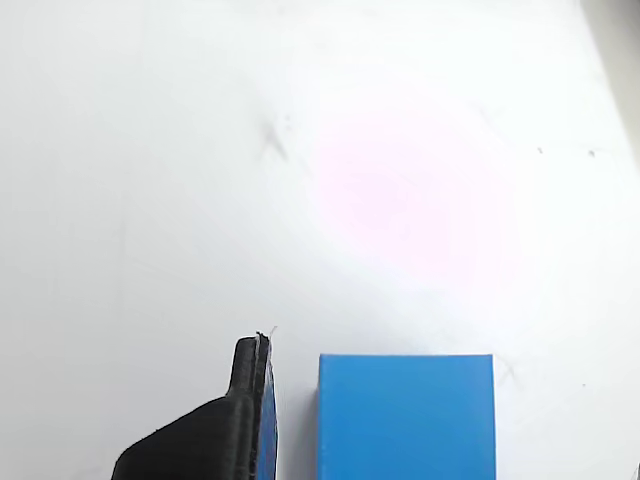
Please determine how far apart point x=48, y=139 and point x=510, y=263 are. Measure in mm. Just the number. -> 220
How far away from the viewer does point x=512, y=295 sit in mm? Just the number. -> 285
What's the depth to point x=68, y=25 in mm? Just the number. -> 326
How far off is point x=35, y=309 from whoever took this picture in mm? Just the number. -> 263
